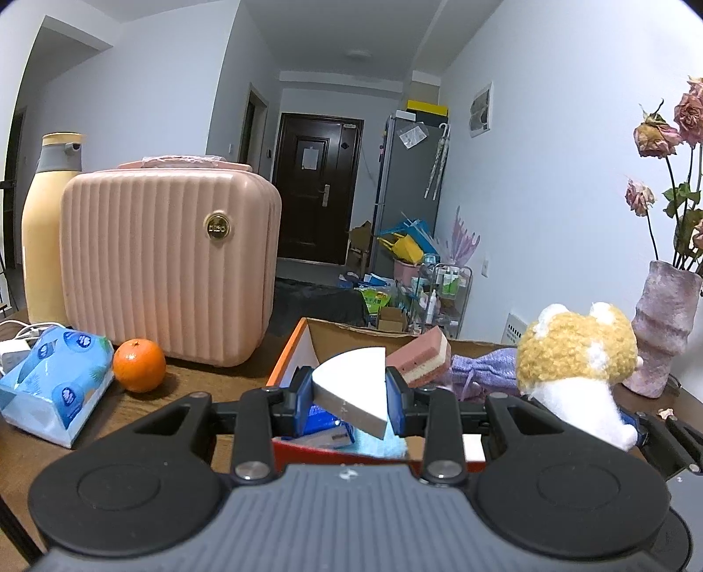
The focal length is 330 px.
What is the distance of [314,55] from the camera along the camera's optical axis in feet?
10.428

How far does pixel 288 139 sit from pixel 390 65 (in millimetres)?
1778

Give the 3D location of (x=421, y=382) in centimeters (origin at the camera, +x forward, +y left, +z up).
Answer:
(32.3, -7.3, -9.0)

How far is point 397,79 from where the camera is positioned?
365.7 centimetres

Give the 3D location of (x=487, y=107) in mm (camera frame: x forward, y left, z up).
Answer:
(1750, -893, 1206)

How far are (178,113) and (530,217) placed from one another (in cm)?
261.3

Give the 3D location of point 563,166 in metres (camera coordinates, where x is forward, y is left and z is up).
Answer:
(1.029, -0.841, 0.504)

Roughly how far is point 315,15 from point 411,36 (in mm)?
928

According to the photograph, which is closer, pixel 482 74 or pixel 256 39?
pixel 482 74

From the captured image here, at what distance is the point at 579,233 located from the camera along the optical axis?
36.98 inches

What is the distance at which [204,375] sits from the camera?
1.191 feet

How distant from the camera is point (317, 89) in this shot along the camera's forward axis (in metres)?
3.976

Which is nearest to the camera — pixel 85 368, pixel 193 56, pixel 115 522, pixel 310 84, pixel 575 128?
pixel 115 522

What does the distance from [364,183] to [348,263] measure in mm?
1155

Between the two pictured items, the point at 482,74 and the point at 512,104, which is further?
the point at 482,74

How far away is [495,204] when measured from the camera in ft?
5.505

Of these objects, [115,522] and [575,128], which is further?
[575,128]

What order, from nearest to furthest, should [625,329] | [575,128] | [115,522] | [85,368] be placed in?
1. [115,522]
2. [625,329]
3. [85,368]
4. [575,128]

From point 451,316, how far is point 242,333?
185.4cm

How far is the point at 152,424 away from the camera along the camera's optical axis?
74mm

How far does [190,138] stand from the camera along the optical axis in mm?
2197

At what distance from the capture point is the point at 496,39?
1527mm

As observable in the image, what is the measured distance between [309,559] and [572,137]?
1410 millimetres
